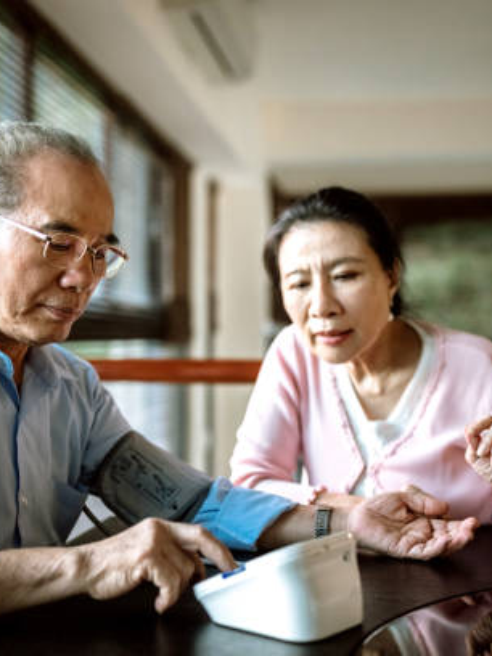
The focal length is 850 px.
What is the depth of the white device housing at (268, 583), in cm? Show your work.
Opposite edges: (196, 600), (356, 547)
Real size: about 16.2 cm
Size in the image = sqrt((356 - 196)^2 + (600 - 547)^2) = 169 px
Depth = focal length * real size / size in the image = 850 * 16.2 / 169 = 81.5 cm
